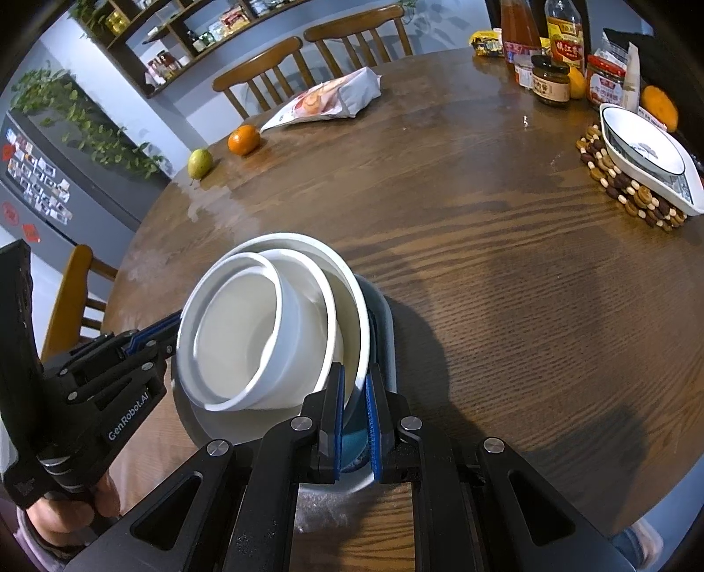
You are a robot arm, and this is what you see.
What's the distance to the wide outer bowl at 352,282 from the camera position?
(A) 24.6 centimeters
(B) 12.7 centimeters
(B) 12.7 centimeters
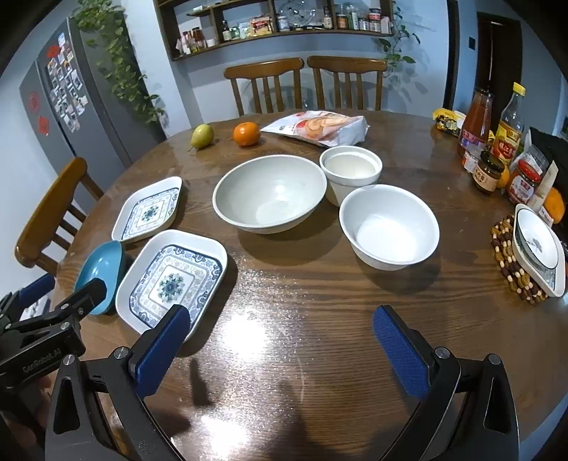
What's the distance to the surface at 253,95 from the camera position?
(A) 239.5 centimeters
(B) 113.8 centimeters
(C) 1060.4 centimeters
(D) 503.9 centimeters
(B) 113.8 centimeters
